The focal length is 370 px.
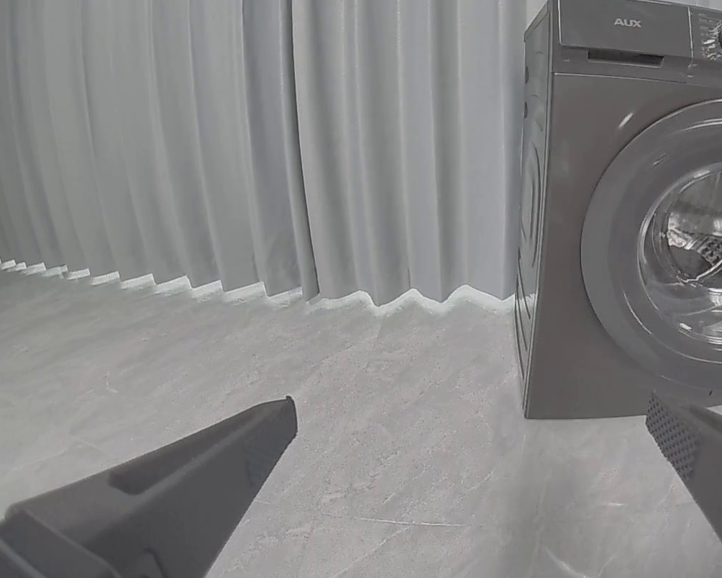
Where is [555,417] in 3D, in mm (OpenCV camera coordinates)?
(409, 301, 744)

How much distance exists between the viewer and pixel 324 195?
116.7 cm

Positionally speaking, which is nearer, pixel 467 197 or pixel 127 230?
pixel 467 197

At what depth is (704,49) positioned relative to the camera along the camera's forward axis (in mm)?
314

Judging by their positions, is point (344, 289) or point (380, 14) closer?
point (380, 14)

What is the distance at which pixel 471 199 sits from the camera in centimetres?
107.9

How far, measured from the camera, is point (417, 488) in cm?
70.3

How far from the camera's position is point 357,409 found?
0.91 m

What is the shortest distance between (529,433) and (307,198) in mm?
909

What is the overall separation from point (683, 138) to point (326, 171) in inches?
37.92

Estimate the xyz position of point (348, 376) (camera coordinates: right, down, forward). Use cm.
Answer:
(-3.8, 23.4, 102.2)

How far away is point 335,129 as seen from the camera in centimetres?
108.5

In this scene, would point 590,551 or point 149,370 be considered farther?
point 149,370

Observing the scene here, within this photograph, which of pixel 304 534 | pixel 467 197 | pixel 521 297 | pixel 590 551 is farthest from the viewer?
pixel 467 197

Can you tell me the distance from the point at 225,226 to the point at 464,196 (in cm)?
84.2

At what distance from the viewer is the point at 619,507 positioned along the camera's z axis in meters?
0.55

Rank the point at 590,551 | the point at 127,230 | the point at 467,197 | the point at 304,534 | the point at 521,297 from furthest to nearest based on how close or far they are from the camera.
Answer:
the point at 127,230
the point at 467,197
the point at 521,297
the point at 304,534
the point at 590,551

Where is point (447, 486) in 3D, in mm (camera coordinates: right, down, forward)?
(149, 390, 691)

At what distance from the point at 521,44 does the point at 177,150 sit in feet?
3.86

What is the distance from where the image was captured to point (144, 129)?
4.142 feet

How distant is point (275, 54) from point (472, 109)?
2.029 feet

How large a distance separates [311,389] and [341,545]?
0.42 m

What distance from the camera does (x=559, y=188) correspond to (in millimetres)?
506
